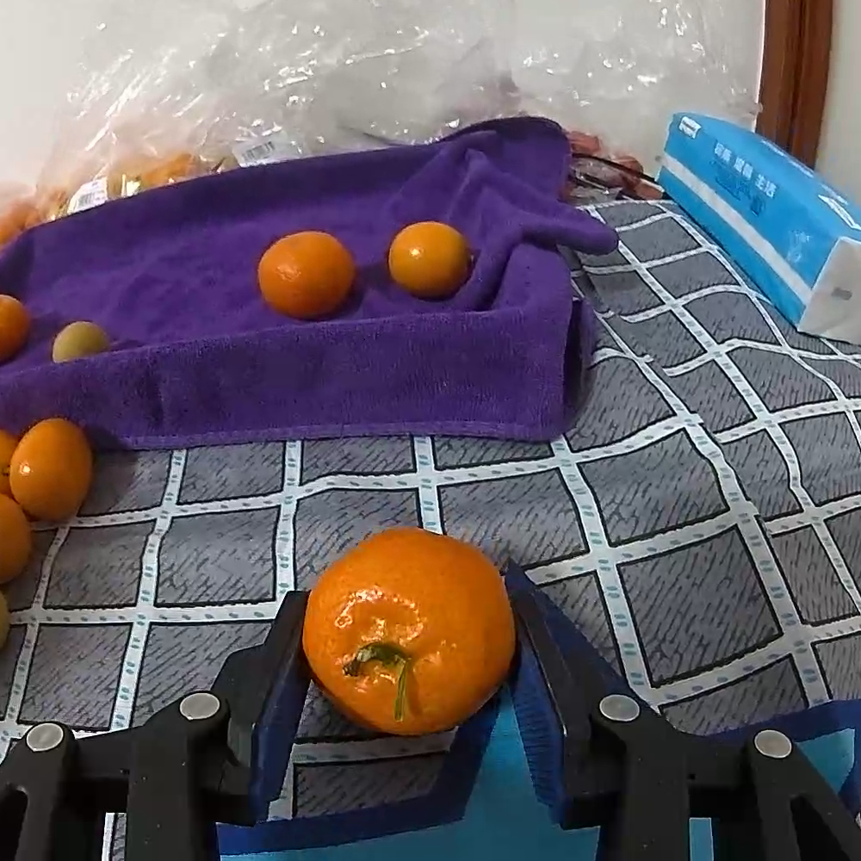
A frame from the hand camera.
From the middle of the image, which direction, right or left, should a sideways sweep go so that it meets the towel seen at 245,315 on its way to the border? Format: JSON Answer: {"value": "left"}
Sharing only one half of the picture, left or right, which half would mostly show the towel seen at 245,315? Format: JSON Answer: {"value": "left"}
